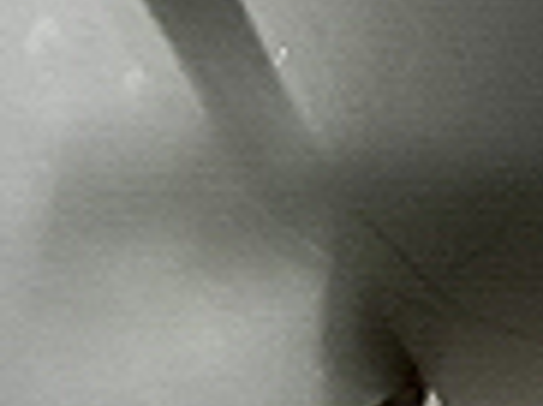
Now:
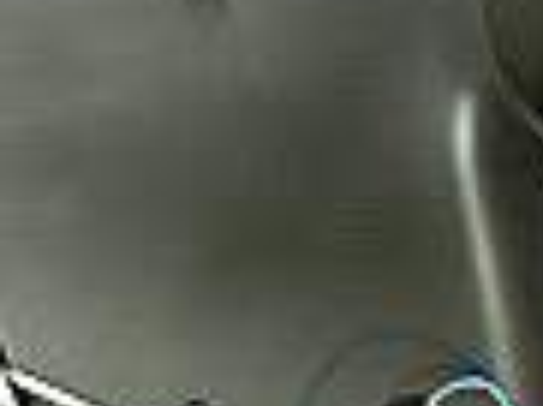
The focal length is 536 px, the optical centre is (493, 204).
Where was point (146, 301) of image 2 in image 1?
out of view
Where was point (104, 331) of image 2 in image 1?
out of view
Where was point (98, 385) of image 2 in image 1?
out of view
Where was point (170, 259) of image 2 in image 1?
out of view
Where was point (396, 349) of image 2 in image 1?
out of view
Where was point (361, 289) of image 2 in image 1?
out of view
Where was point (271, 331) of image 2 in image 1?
out of view
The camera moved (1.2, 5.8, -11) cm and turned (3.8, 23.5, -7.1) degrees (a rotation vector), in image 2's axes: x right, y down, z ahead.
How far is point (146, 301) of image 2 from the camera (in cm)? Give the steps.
Same point in image 1: out of view, so can't triangulate
Depth by eye ≈ 19.4 cm
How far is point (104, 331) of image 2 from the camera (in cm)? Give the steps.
Same point in image 1: out of view, so can't triangulate
Depth by eye ≈ 18.7 cm
